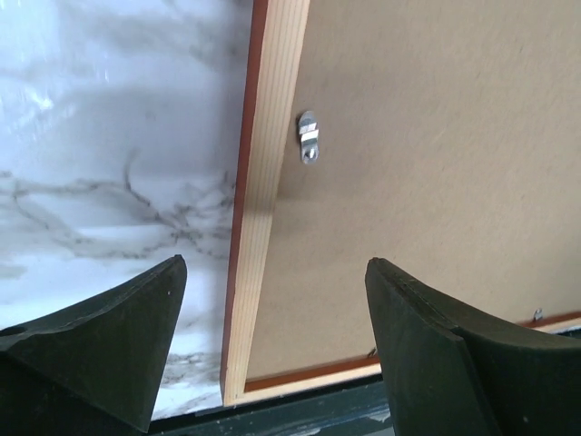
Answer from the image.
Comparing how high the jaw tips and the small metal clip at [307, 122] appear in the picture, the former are lower.
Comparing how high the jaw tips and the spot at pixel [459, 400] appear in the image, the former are higher.
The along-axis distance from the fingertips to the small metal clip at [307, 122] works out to 5.1 cm.
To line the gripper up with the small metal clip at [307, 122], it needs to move 1.3 cm to the right.
